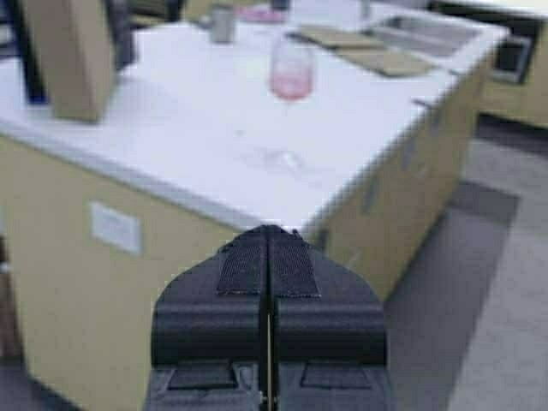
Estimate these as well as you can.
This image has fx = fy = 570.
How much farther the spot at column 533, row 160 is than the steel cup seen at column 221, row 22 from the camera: 1.8 meters.
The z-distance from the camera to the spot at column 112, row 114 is 1.2 meters.
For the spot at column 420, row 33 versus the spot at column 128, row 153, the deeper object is the spot at column 420, row 33.
